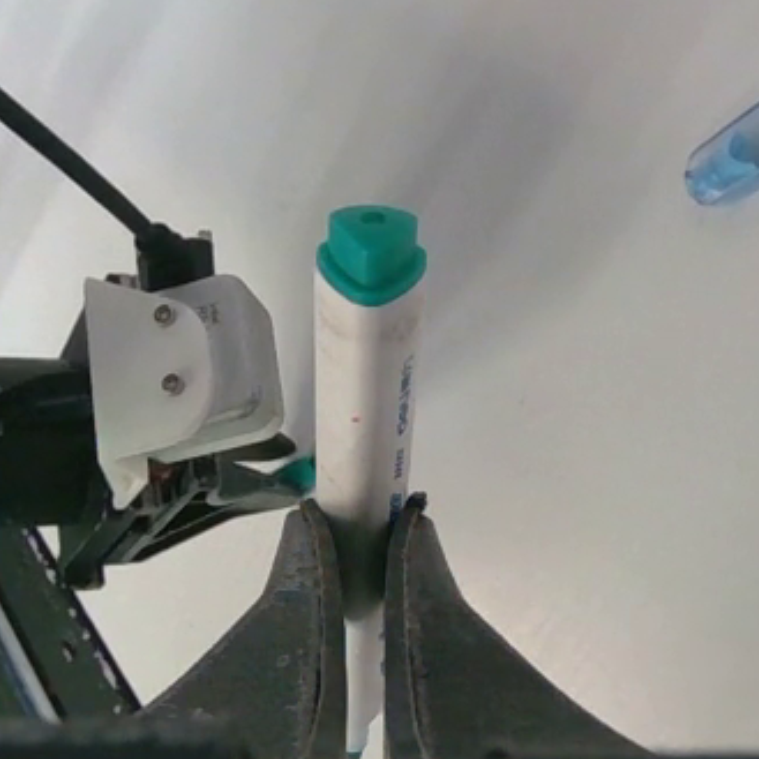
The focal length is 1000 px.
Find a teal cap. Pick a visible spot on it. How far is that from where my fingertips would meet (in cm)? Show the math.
Where the fingertips would meet: pixel (369, 533), depth ≈ 14.9 cm
Teal cap: pixel (367, 257), depth ≈ 10.8 cm
Forward = object depth - fingertip depth = 10.8 - 14.9 = -4.1 cm
Right of the fingertips ≈ 0.0 cm
Down from the fingertips ≈ -3.5 cm
Straight-line distance = √(forward² + right² + down²) = √((-4.1)² + 0.0² + (-3.5)²) = 5.4 cm
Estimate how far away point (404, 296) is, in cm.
11.1
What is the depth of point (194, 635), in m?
0.456
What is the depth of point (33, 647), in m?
0.540
